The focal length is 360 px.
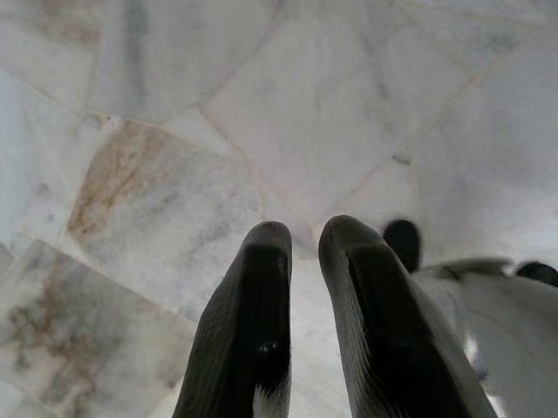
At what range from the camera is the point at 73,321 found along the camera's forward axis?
0.766 meters

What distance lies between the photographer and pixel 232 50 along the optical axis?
0.689m

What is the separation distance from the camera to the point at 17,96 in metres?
0.785

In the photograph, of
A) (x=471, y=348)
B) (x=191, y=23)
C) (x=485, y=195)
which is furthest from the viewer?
(x=191, y=23)

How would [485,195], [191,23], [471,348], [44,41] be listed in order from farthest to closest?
[44,41] → [191,23] → [485,195] → [471,348]

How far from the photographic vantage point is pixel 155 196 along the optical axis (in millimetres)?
725

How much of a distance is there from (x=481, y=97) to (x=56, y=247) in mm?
890

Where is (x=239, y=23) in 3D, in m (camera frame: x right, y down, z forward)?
(-0.078, -0.351, 0.686)

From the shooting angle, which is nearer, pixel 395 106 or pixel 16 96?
pixel 395 106

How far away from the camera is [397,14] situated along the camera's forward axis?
0.644m

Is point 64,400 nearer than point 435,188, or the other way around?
point 435,188

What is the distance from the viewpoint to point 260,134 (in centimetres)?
68.7

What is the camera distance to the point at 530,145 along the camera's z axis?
618 millimetres

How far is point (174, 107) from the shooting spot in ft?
2.335

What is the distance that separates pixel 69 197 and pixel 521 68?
902 millimetres

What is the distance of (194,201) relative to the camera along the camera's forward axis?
712 mm

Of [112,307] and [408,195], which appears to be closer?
[408,195]

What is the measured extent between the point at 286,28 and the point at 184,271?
1.672 feet

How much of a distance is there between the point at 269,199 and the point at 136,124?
1.031 ft

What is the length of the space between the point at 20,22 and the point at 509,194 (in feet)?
3.461

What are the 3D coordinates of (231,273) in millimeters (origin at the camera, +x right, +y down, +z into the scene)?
(-11, 15, 82)

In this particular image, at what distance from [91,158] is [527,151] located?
0.832m

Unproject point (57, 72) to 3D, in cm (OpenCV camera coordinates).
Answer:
(-47.5, -28.8, 76.5)
